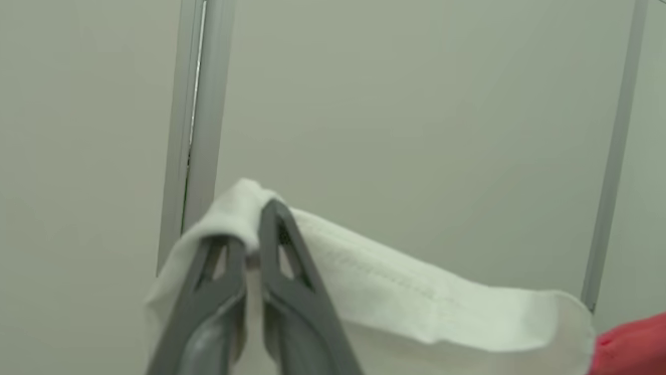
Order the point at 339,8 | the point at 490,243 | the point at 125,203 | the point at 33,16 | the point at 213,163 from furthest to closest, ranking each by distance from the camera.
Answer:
the point at 490,243 > the point at 339,8 > the point at 213,163 > the point at 125,203 > the point at 33,16

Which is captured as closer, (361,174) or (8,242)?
(8,242)

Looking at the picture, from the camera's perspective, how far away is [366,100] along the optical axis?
825 mm

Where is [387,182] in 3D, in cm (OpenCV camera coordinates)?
(9.1, -0.9, 88.0)

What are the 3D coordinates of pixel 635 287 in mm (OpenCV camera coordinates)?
(727, 241, 1292)

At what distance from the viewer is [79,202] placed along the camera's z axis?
1.858 ft

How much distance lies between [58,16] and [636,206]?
4.140ft

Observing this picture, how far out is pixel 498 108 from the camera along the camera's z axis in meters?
1.030

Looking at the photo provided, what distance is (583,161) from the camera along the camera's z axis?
4.057 ft

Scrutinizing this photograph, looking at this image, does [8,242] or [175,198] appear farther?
[175,198]

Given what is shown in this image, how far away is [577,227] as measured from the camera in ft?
4.172

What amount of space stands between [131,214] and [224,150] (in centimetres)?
15.6

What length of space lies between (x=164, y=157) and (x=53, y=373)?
30.6 centimetres

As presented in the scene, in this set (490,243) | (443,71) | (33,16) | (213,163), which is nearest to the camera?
(33,16)

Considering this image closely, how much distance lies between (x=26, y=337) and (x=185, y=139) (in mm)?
314

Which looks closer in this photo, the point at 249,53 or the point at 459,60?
the point at 249,53

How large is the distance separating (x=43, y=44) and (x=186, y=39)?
17.6cm

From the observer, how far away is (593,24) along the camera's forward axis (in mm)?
1184

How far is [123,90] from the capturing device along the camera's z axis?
1.908ft

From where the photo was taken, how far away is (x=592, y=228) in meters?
1.307

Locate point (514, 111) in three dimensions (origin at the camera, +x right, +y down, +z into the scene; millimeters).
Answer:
(367, -157, 1062)

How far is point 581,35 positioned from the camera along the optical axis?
1.159 meters

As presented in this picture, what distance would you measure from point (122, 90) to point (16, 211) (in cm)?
18.9
